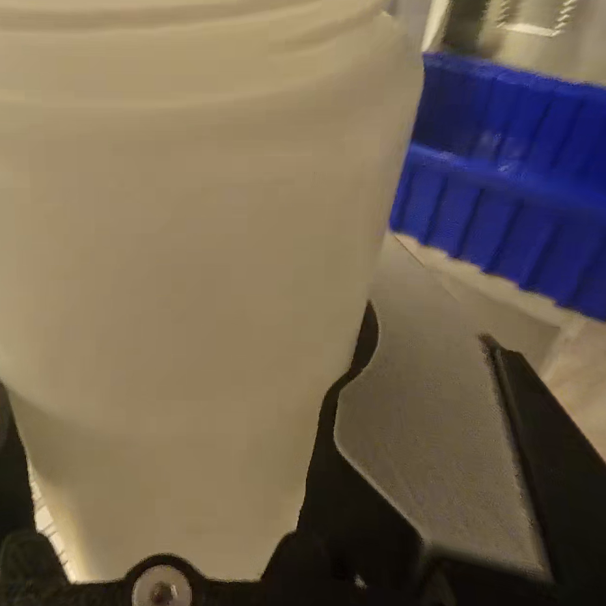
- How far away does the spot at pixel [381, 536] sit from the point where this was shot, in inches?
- 2.9 in or so.
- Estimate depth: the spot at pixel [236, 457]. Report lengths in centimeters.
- The depth is 8.0 cm.
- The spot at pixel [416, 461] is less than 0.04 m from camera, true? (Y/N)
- N
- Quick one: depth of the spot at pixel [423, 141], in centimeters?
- Somewhere near 78.1 cm.
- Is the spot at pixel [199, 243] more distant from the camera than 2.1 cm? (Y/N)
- Y
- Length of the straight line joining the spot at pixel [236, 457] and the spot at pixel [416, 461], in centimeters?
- It's about 2.5 cm.
